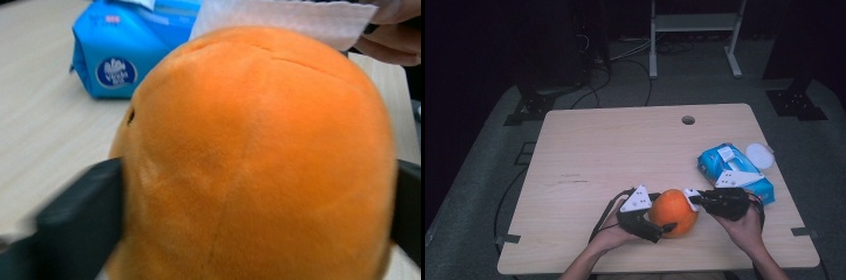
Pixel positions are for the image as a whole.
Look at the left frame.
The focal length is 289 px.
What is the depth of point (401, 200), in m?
0.080
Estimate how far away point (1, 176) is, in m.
0.204
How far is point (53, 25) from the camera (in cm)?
40.2
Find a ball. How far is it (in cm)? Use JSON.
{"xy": [251, 171], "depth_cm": 6.7}
